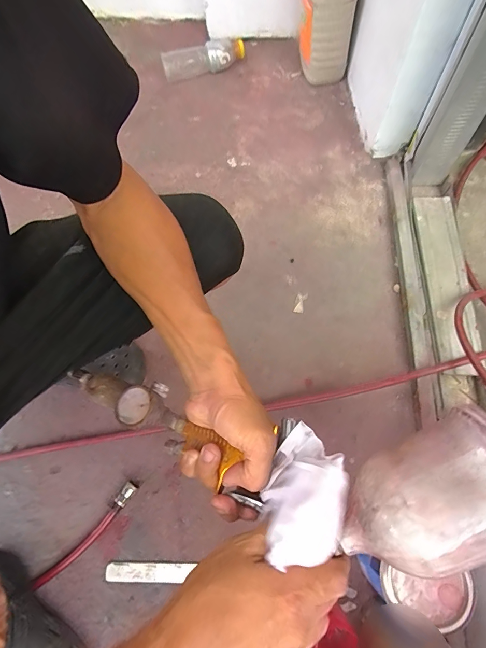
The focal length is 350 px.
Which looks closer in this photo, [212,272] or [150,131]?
[212,272]

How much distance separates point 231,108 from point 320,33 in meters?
0.27

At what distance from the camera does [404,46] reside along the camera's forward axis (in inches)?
24.97

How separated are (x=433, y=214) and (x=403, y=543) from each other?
2.195 ft

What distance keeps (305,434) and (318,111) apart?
899 millimetres

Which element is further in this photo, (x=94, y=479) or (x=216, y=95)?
(x=216, y=95)

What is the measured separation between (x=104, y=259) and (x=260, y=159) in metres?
0.61

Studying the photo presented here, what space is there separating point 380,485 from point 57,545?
56.7cm

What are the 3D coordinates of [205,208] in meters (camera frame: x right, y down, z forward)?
(-0.047, -0.146, 0.447)

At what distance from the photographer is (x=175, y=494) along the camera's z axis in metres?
0.59

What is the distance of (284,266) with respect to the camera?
29.39 inches

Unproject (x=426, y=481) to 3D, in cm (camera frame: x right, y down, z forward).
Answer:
(12.5, 10.7, 24.0)

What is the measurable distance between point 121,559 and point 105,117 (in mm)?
621

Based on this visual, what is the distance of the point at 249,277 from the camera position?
749 mm

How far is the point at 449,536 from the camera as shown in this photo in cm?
22.5

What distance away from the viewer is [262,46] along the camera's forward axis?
101.6cm

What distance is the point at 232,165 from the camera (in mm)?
857

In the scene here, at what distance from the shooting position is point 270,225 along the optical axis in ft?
2.58

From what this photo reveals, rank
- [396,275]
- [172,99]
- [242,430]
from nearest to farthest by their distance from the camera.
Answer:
[242,430], [396,275], [172,99]

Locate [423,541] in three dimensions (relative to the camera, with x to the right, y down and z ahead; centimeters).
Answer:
(11.8, 14.2, 23.2)

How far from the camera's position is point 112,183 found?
33.7 centimetres

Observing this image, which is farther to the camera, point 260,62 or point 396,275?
point 260,62

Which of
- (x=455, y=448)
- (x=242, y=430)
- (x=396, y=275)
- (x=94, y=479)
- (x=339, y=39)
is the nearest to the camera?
(x=455, y=448)
